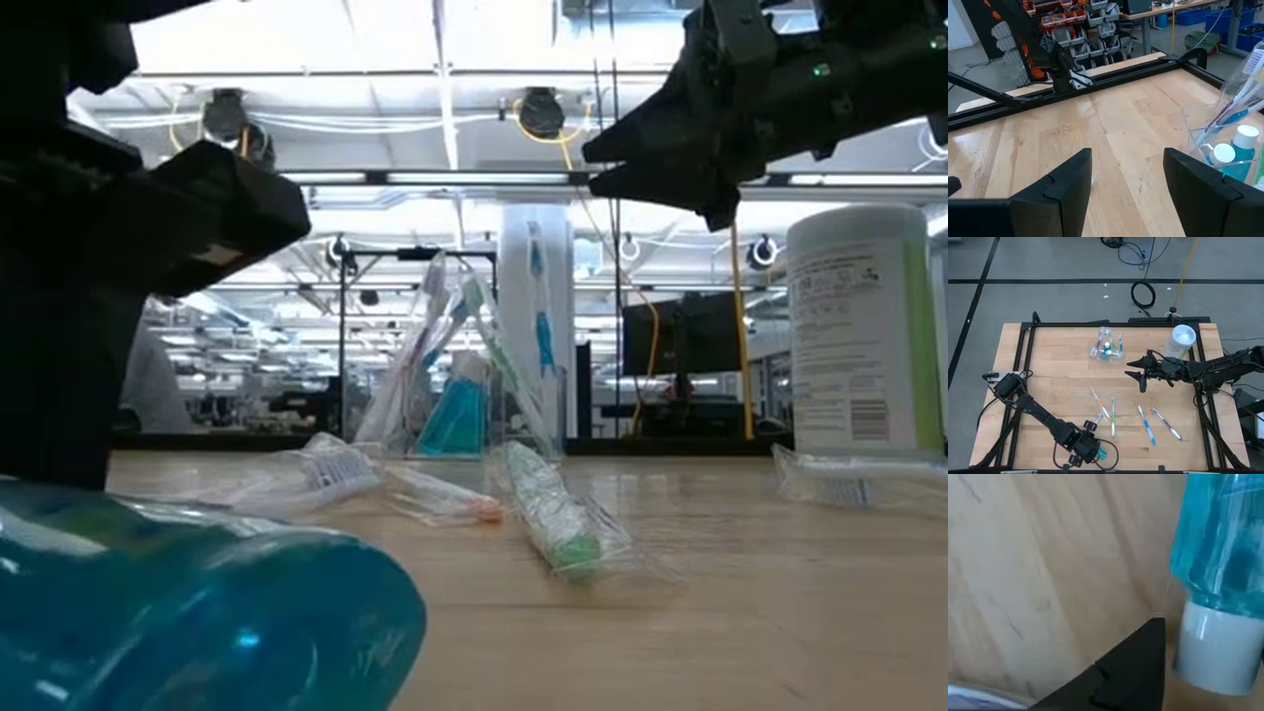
From the camera's point of view, how much farther is the spot at column 1104, row 611 than the spot at column 1078, row 682? Answer in m. A rough figure will do. Answer: approx. 0.04 m
the depth at the blue mouthwash bottle at column 1254, row 481? Answer in m. A rough figure will do. Answer: approx. 0.08 m
What's the z-distance of the spot at column 1202, row 656 from the camera? Answer in m. A rough figure will do. Answer: approx. 0.09 m
Which sits closer to the camera, the spot at column 1030, row 693 or the spot at column 1201, row 526, in this frame? Answer: the spot at column 1201, row 526
How far is the spot at column 1207, row 635 from me, looking through this camera? Answer in m. A rough figure will do. Answer: approx. 0.09 m
